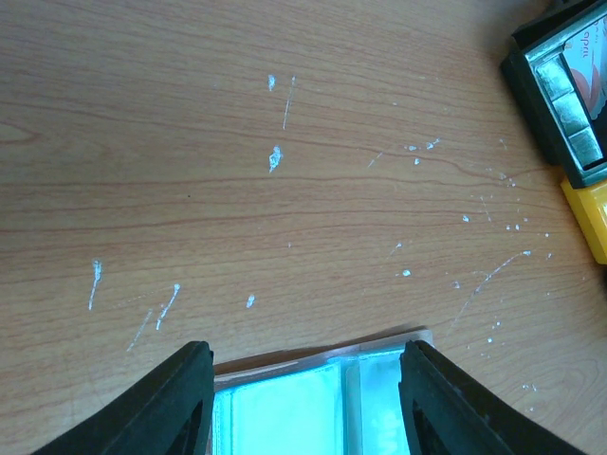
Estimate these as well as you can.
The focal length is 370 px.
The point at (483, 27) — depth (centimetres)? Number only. 27.7
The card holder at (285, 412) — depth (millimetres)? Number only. 173
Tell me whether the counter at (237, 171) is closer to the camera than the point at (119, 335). No.
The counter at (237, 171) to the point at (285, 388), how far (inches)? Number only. 4.1
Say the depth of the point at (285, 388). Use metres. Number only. 0.173
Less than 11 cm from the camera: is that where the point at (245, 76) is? No.
